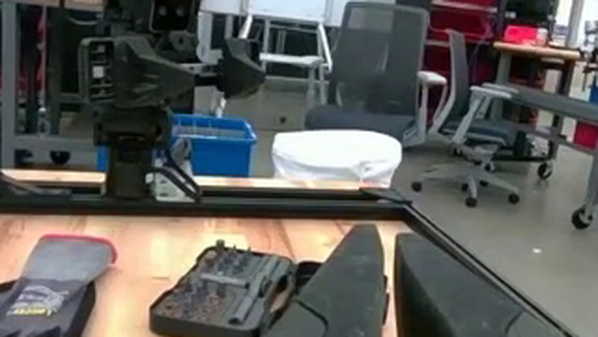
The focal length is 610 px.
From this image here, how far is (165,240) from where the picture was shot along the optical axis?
683 millimetres

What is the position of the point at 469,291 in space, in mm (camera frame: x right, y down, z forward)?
(23, 16, 79)

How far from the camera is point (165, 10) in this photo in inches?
22.97

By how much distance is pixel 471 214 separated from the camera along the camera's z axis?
349.7 centimetres

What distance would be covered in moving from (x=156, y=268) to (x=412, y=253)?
1.801 ft

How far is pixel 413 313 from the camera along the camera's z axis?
0.279ft

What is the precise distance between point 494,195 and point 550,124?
32.42 inches

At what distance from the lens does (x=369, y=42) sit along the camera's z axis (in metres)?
3.255

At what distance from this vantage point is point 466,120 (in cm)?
370.7

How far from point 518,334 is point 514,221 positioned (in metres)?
3.574

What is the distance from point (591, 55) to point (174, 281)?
330.6cm

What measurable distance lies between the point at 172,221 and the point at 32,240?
0.155m

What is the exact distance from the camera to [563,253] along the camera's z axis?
302.0cm

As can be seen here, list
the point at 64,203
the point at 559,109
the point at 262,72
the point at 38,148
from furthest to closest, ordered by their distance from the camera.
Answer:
the point at 559,109, the point at 38,148, the point at 64,203, the point at 262,72

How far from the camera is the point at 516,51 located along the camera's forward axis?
155.84 inches

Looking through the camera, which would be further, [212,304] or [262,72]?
[262,72]

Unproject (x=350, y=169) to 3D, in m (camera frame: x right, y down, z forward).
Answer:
(0.164, 0.002, 1.887)

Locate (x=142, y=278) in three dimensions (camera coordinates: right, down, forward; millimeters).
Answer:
(-147, 103, 587)

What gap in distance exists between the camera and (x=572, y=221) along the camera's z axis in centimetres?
349.6

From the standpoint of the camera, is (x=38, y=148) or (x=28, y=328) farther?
(x=38, y=148)

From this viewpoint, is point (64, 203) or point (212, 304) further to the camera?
point (64, 203)

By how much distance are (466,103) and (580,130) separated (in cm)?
73.5

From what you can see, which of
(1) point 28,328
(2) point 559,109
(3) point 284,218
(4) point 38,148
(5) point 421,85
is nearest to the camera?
(1) point 28,328
